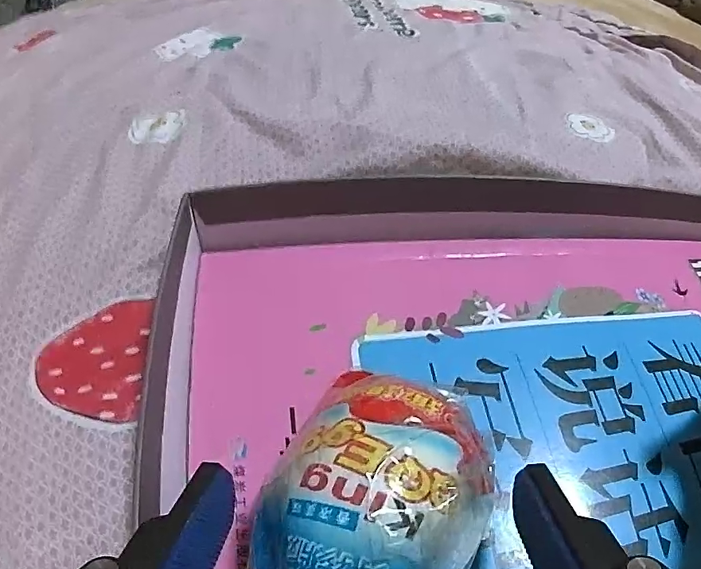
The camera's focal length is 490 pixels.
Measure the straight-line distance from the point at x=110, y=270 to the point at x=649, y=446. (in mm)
223 millimetres
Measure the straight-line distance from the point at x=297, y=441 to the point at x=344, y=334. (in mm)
71 millimetres
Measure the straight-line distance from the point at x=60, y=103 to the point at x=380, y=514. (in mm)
348 millimetres
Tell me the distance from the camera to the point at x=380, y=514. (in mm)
89 millimetres
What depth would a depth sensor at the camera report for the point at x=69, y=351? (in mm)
164 millimetres
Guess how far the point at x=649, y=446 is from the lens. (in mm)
147 millimetres
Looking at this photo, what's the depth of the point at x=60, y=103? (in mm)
294 millimetres
